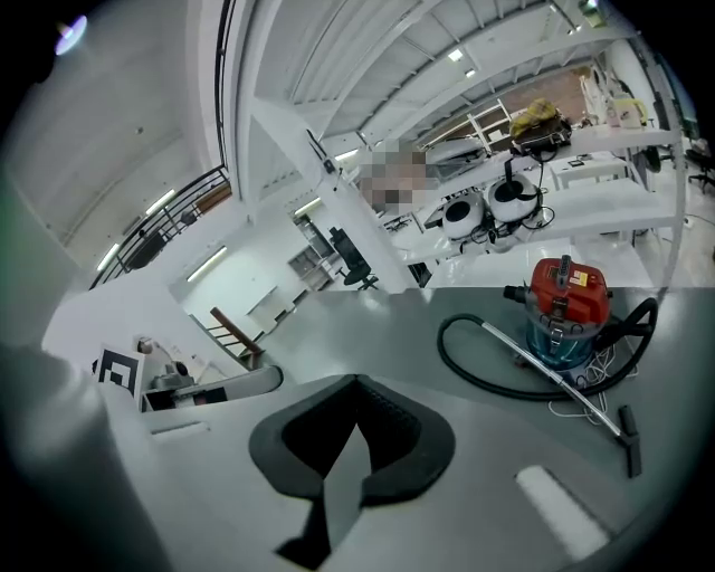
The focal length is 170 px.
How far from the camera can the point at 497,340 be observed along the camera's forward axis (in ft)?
2.36

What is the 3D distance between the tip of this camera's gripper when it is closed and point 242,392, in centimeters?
9.8

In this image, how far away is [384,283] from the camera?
1719 millimetres

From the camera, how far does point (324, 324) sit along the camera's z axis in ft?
7.27

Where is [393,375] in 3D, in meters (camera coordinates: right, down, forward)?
(0.223, 0.544, 0.977)

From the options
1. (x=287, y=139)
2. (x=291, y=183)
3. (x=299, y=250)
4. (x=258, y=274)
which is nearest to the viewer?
(x=287, y=139)

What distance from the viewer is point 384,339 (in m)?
1.31

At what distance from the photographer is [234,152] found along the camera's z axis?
1.61 meters

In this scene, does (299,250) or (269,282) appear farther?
(299,250)

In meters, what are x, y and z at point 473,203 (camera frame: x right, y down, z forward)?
(0.757, -0.561, 0.915)

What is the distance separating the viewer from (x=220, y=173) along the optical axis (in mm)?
2655

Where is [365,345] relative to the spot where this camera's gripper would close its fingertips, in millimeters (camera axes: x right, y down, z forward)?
(73, 424, 1270)

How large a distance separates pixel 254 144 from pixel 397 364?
2779 mm

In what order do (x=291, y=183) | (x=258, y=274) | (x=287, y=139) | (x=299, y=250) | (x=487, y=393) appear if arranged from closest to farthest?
(x=487, y=393), (x=287, y=139), (x=291, y=183), (x=258, y=274), (x=299, y=250)

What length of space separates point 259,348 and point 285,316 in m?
1.06

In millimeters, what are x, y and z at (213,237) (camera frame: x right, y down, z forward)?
(-2975, -1069, 2782)

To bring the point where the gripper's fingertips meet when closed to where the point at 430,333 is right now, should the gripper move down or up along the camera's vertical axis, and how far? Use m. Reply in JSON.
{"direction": "down", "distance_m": 0.246}

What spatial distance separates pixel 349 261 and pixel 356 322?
1.33 meters

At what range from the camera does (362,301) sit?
2.09 m

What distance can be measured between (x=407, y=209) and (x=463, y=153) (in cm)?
53.5

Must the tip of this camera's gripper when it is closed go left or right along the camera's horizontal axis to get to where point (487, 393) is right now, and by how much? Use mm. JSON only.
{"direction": "right", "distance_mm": 580}

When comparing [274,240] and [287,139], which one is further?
[274,240]

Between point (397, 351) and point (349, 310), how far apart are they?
3.555 ft

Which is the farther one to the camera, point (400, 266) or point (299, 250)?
point (299, 250)

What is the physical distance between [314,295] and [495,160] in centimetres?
362.5

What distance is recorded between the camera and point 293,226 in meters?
4.46

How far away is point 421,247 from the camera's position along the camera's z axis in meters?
1.44
